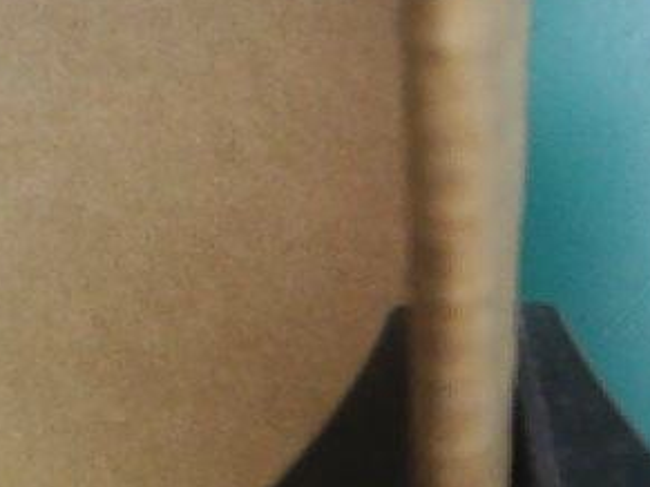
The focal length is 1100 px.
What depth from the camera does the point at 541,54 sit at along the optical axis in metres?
0.288

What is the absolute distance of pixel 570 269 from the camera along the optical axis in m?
0.278

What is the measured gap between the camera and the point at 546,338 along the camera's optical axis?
0.362 feet

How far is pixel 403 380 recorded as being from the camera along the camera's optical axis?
101 millimetres

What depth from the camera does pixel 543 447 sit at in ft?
0.295

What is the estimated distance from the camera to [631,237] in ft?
0.900

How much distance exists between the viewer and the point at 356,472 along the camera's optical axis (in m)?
0.088

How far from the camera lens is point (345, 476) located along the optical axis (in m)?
0.087

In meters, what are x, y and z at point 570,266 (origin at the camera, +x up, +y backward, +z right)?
(-0.006, -0.278, 0.062)

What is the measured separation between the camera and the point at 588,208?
0.279 metres

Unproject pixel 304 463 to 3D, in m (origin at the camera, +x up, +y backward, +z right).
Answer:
(-0.017, -0.090, -0.001)

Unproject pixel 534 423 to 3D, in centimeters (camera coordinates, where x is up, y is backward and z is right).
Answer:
(-1.5, -9.3, 1.7)
